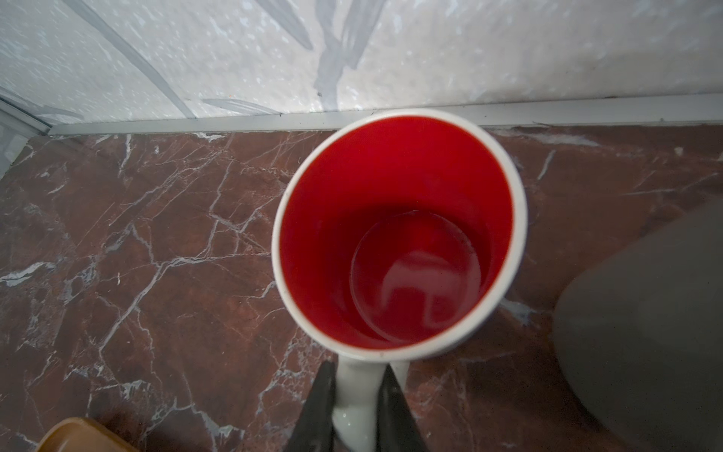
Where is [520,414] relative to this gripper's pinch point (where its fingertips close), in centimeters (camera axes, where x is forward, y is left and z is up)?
(2.5, -8.0, -3.1)

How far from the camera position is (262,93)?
0.263 metres

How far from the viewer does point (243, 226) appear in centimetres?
21.4

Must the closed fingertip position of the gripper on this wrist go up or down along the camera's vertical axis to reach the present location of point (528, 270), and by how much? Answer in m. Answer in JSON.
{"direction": "up", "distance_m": 0.029}

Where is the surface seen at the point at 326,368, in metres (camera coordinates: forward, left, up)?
(0.078, 0.008, -0.041)

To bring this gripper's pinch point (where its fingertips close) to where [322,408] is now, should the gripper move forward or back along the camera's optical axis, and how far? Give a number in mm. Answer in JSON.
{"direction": "back", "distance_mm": 30}

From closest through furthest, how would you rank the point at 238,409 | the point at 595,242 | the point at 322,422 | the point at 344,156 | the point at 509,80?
the point at 322,422 → the point at 344,156 → the point at 595,242 → the point at 238,409 → the point at 509,80

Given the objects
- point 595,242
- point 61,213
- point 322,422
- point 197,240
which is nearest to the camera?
point 322,422

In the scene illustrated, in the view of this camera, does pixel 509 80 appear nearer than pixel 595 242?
No

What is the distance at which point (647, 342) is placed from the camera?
0.222 ft

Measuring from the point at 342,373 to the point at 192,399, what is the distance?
0.528 feet

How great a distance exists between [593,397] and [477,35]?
19.4 cm

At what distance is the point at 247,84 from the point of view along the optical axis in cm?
25.7

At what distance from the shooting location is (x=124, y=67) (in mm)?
285

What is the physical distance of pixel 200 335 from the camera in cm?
18.9

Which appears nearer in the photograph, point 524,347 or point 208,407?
point 524,347

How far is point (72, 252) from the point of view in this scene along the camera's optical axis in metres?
0.277

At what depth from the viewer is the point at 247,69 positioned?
242 millimetres

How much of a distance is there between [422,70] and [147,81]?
31.2cm

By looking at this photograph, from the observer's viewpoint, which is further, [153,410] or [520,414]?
[153,410]

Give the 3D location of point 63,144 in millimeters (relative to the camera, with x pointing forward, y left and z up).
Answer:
(382, 434, 118)

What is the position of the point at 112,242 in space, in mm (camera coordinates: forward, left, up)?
(261, 246, -14)

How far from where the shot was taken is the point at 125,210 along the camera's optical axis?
0.273 metres

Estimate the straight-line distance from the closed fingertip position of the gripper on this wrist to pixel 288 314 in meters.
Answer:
0.089

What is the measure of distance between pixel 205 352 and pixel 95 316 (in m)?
0.138

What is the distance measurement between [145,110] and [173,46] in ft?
0.516

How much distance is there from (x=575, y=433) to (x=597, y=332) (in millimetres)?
56
